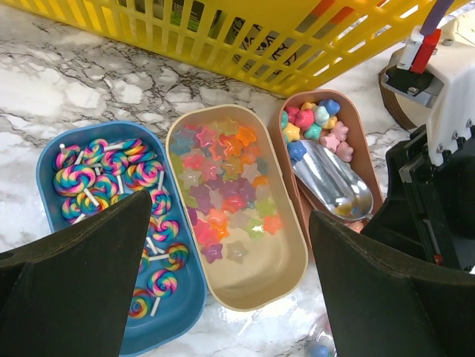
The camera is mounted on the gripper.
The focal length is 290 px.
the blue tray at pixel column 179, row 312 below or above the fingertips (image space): below
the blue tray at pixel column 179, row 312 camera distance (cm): 26.8
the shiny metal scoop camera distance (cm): 31.6
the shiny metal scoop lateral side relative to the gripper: right
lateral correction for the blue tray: left
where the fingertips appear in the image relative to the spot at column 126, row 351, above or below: above
